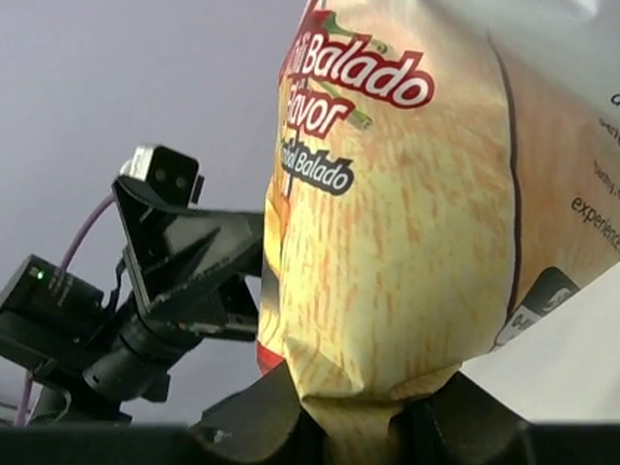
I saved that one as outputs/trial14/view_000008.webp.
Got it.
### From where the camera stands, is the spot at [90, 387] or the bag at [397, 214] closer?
Going with the bag at [397, 214].

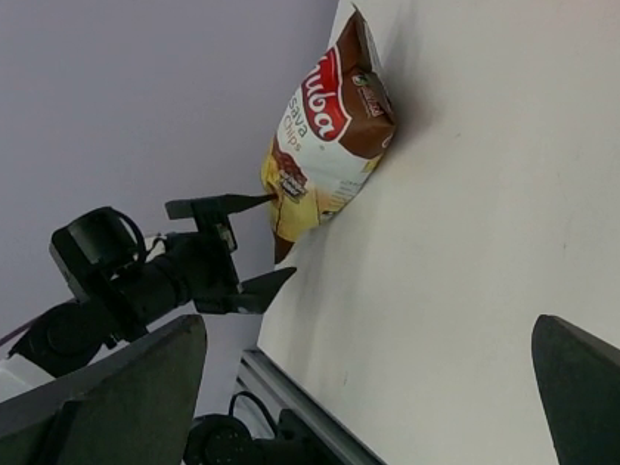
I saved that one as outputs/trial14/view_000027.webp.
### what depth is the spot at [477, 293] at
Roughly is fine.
435 mm.

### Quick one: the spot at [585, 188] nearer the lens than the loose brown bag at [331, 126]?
yes

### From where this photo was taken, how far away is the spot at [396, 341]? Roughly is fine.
It's roughly 524 mm from the lens.

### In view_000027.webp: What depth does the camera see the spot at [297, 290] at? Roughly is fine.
761 mm.

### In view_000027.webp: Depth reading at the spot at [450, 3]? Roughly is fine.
Roughly 562 mm.

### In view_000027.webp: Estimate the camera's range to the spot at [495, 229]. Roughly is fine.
Estimated at 432 mm.

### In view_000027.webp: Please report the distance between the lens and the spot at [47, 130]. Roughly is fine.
It's 779 mm away.

